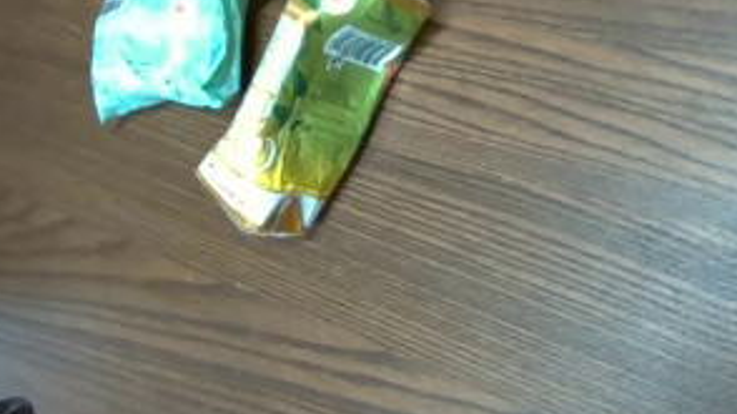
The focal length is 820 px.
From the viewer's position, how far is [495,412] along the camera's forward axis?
0.361 meters

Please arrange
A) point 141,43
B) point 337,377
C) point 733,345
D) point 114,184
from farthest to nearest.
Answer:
point 114,184
point 141,43
point 337,377
point 733,345

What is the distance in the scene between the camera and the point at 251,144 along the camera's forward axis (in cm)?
36.7

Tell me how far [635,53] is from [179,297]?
272mm

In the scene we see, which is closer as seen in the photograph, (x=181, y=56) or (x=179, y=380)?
(x=181, y=56)

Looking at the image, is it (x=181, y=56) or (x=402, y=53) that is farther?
(x=181, y=56)

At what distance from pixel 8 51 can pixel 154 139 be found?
0.485 feet

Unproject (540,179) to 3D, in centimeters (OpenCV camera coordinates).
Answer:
(7.7, -1.3, 35.9)

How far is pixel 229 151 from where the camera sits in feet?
1.237

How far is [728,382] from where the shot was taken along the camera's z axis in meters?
0.314

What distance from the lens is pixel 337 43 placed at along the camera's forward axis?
1.186ft

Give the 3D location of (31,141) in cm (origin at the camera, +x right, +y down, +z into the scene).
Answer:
(-21.1, -4.2, 52.8)

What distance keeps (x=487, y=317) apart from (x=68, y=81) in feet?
1.014

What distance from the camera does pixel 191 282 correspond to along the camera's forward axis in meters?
0.453

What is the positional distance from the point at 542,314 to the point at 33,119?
0.352 m

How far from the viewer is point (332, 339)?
406 millimetres

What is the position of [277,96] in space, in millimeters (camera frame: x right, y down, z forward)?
(-40, -49, 360)

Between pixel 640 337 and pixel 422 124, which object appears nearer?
pixel 640 337

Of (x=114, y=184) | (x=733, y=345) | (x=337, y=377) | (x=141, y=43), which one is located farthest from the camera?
(x=114, y=184)

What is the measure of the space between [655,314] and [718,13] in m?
0.128

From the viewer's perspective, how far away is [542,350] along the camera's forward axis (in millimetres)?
353

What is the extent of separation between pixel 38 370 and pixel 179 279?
0.386ft

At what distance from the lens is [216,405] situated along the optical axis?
43.7cm
